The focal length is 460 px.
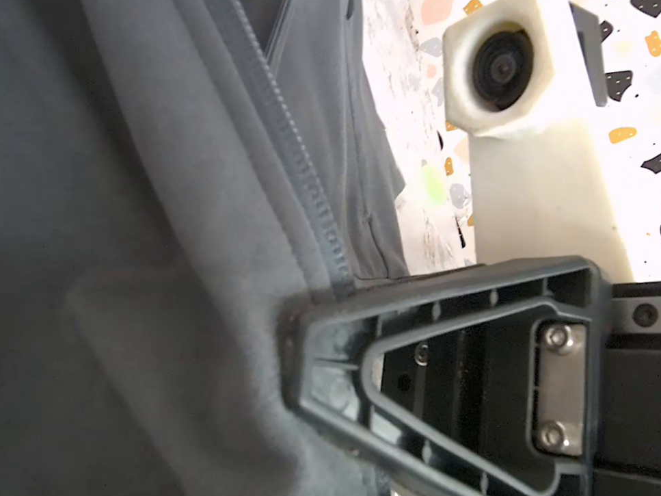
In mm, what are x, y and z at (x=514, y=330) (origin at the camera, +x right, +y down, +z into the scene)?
(44, 19, 106)

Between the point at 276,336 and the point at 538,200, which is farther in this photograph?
the point at 538,200

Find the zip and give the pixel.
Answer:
(295, 161)

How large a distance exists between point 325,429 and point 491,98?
0.107 meters

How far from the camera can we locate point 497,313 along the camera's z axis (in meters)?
0.093

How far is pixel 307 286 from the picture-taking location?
0.081 m

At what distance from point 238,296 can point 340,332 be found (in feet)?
0.059

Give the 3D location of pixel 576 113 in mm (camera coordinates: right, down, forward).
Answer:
(69, -34, 129)

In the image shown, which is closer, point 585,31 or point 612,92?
point 585,31

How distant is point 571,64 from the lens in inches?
5.01

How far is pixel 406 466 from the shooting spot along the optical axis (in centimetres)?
7.7

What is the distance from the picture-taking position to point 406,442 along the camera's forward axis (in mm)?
81

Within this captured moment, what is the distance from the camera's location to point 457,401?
11.2cm

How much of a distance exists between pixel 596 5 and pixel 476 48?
2.156ft

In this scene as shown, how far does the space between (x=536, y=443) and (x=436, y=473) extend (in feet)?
0.111

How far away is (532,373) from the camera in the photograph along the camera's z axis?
0.103m

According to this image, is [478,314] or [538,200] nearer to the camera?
[478,314]

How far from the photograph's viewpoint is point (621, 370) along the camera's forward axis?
0.340 ft
